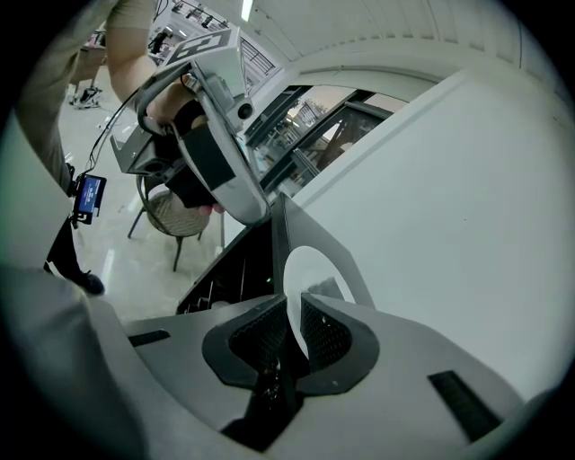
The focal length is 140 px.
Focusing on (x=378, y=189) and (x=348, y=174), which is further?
(x=348, y=174)

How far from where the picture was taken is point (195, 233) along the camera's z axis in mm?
727

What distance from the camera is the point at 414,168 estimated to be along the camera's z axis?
40.8 centimetres

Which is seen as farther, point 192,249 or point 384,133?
point 192,249

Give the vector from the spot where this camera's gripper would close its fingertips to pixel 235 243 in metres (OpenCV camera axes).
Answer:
(-0.134, -0.018, 0.203)

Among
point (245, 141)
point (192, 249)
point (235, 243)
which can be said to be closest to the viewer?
point (235, 243)

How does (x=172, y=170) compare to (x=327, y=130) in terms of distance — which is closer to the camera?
(x=172, y=170)

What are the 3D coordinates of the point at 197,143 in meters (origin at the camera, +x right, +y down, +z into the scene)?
(-0.057, -0.050, 0.061)

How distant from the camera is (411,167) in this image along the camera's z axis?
41.8 cm

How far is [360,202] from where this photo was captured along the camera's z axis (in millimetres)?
528

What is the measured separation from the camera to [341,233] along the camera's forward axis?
54.3 cm

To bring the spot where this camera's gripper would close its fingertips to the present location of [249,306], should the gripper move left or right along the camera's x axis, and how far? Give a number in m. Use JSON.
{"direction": "left", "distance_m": 0.024}

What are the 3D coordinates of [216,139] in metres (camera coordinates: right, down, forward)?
(-0.044, -0.051, 0.063)

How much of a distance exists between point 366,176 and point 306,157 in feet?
2.880

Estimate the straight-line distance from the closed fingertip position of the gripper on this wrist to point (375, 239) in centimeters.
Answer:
45.8

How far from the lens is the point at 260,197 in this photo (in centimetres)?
8.1

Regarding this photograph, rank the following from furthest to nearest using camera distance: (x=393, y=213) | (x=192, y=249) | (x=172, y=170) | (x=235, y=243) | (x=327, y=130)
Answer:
1. (x=327, y=130)
2. (x=192, y=249)
3. (x=393, y=213)
4. (x=235, y=243)
5. (x=172, y=170)

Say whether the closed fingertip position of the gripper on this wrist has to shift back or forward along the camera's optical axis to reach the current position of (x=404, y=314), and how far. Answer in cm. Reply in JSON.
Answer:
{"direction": "forward", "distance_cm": 19.9}

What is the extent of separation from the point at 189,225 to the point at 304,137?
53.68 inches

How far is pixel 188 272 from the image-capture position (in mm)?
874

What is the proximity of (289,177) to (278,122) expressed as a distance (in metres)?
1.677

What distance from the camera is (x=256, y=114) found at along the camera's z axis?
2.824 m

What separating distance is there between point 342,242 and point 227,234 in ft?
3.615

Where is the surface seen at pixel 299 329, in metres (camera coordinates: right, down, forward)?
(0.004, 0.087, 0.102)

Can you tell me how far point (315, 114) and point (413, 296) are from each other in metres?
2.057

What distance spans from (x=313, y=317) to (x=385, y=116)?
4.601ft

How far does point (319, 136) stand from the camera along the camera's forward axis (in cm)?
129.2
